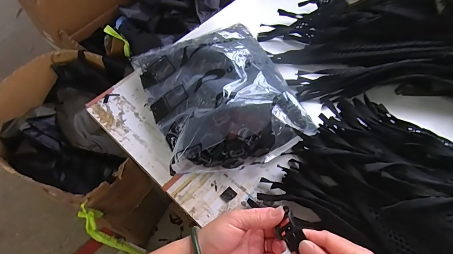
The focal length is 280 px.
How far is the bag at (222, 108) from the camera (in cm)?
53.9
